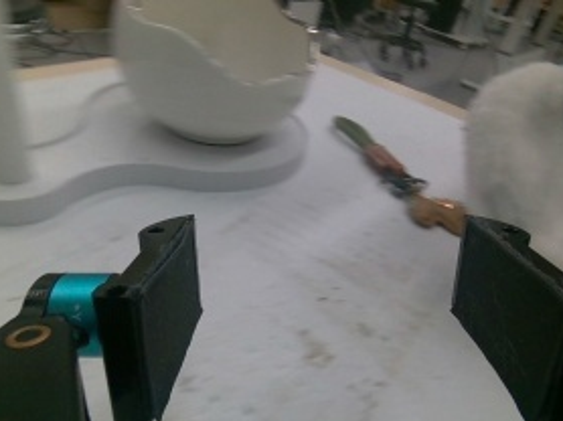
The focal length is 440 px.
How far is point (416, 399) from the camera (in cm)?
19.1
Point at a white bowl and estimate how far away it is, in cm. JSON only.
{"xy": [201, 63], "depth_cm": 25.1}
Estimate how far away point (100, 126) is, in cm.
30.7
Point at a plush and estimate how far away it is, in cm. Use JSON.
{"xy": [547, 169], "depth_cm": 22.2}
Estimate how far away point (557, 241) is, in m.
0.21
